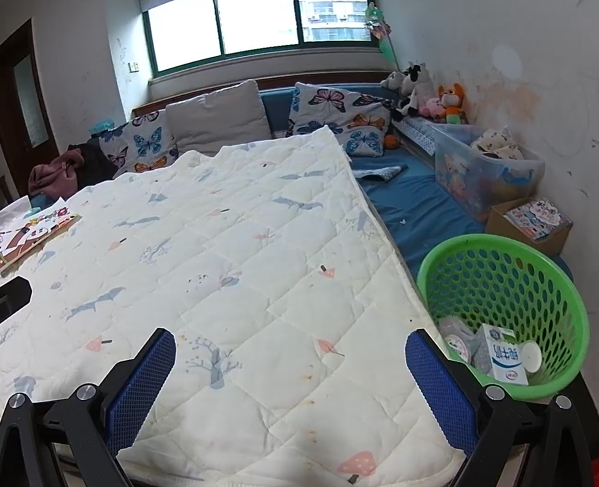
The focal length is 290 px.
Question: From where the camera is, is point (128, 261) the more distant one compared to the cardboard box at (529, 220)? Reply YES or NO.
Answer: NO

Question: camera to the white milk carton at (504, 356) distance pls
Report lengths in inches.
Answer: 11.5 in

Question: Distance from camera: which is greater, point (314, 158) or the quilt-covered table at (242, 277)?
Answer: point (314, 158)

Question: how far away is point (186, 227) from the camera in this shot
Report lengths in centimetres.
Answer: 41.6 cm

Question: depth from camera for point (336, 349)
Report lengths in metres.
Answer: 0.230 m

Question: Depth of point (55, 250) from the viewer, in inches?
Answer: 16.7 in

